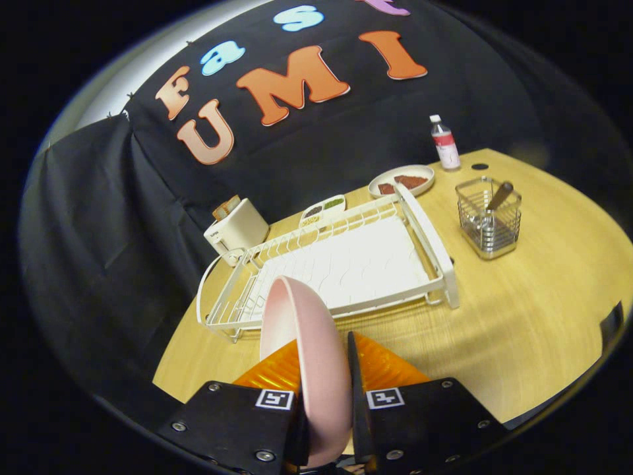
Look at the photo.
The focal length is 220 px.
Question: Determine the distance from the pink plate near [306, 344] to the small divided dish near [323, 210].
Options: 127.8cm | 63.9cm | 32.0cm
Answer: 63.9cm

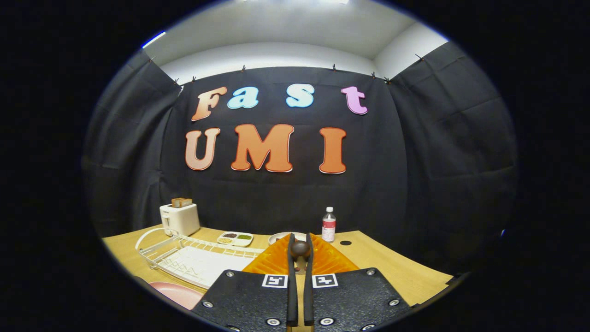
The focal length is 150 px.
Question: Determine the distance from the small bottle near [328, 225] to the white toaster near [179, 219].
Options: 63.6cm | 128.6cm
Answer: 63.6cm

